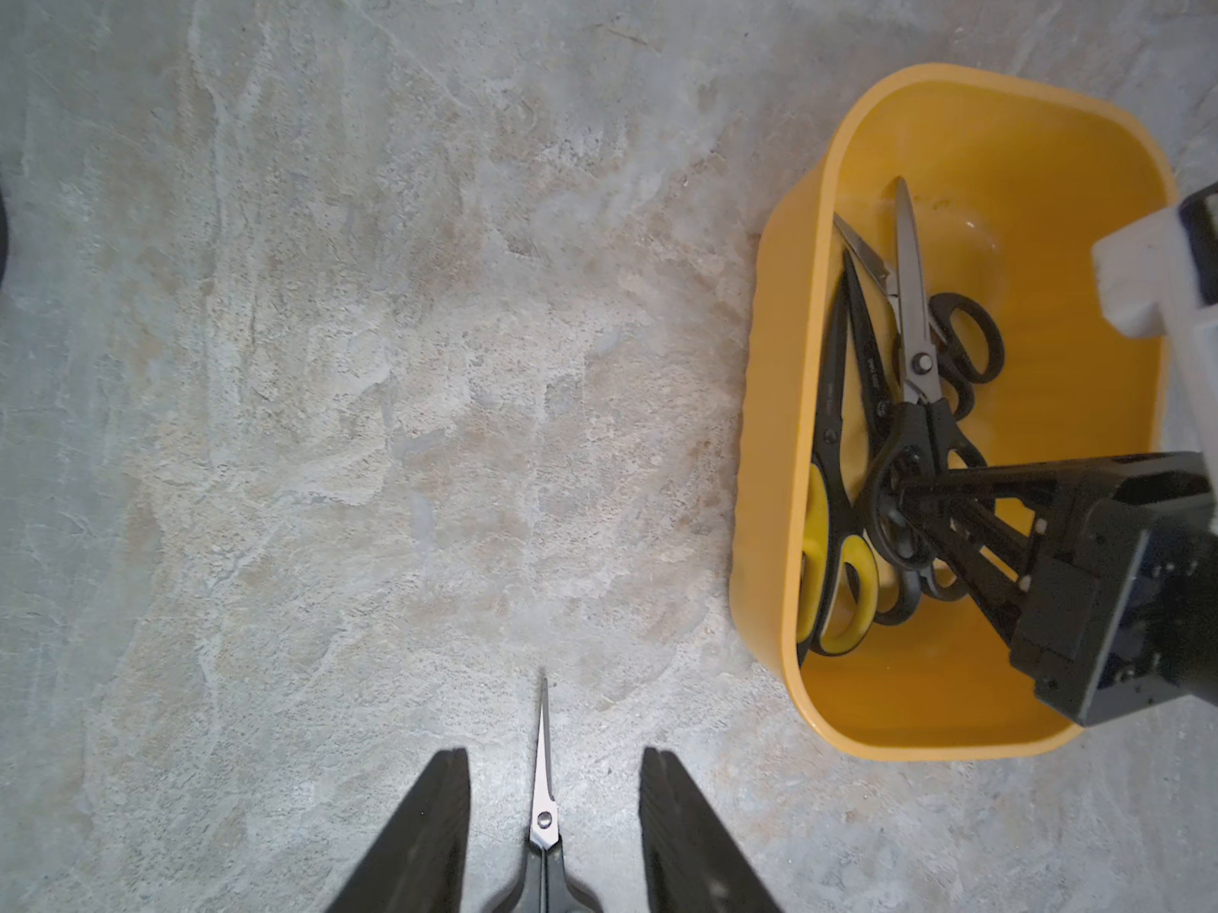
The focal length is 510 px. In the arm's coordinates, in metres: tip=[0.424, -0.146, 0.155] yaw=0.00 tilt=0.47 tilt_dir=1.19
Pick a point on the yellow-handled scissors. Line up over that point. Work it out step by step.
Yellow-handled scissors: at (834, 546)
Going straight down, the gripper lands at: (504, 582)
Gap right in the picture ~ 0.151 m
Gap up in the picture ~ 0.014 m
Picture right, in the arm's axes = (cos(yaw), sin(yaw)) = (cos(0.00), sin(0.00)) = (1.000, 0.000)
Picture up, in the arm's axes = (-sin(yaw), cos(yaw)) = (0.000, 1.000)
Move = gap right * picture right + gap up * picture up = 0.151 * (1.000, 0.000) + 0.014 * (0.000, 1.000) = (0.151, 0.014) m
Target = tip + move = (0.424, -0.146) + (0.151, 0.014) = (0.575, -0.132) m
Length of the move = sqrt(0.151**2 + 0.014**2) = 0.152 m
Lined up to begin with (within 0.02 m)? 0.152 >= 0.02, so no
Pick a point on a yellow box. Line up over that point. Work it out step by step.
Yellow box: at (1032, 169)
Going straight down, the gripper lands at: (504, 582)
Gap right in the picture ~ 0.221 m
Gap up in the picture ~ 0.168 m
Picture right, in the arm's axes = (cos(yaw), sin(yaw)) = (cos(0.00), sin(0.00)) = (1.000, 0.000)
Picture up, in the arm's axes = (-sin(yaw), cos(yaw)) = (0.000, 1.000)
Move = gap right * picture right + gap up * picture up = 0.221 * (1.000, 0.000) + 0.168 * (0.000, 1.000) = (0.221, 0.168) m
Target = tip + move = (0.424, -0.146) + (0.221, 0.168) = (0.645, 0.022) m
Length of the move = sqrt(0.221**2 + 0.168**2) = 0.278 m
Lined up to begin with (within 0.02 m)? 0.278 >= 0.02, so no
